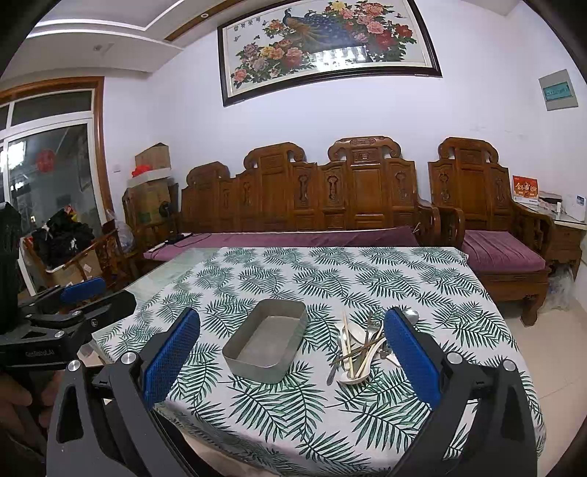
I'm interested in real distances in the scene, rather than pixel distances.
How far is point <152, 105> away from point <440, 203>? roughly 3.10 m
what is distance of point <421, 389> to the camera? roughly 0.07 m
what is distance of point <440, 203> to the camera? roughly 1.29 m
